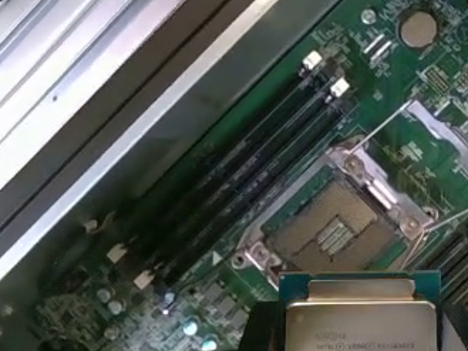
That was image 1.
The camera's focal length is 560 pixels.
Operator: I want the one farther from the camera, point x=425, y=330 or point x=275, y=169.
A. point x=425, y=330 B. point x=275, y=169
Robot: B.
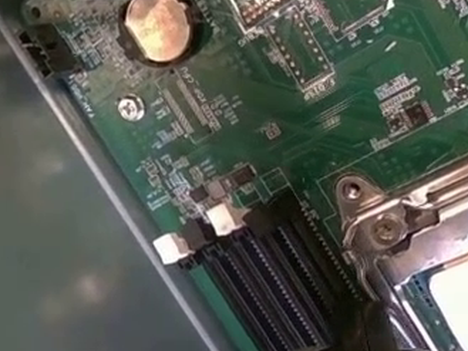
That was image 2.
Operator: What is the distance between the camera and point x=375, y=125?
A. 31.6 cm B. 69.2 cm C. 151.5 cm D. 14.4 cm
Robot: D.
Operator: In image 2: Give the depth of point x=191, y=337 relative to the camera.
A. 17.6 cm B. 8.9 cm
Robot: A.
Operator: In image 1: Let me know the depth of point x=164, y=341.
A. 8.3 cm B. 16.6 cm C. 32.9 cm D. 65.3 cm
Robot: C.
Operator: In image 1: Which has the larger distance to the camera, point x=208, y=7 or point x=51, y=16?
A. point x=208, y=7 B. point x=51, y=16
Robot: B.
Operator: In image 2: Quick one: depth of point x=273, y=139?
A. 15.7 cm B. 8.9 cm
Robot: A.
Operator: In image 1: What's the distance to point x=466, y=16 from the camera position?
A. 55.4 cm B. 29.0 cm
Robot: B.
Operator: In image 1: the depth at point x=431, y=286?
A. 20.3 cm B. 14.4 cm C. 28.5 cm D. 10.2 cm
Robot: B.
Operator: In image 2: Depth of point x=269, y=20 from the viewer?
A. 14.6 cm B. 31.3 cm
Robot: A.
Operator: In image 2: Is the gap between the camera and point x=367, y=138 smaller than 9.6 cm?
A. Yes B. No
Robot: B.
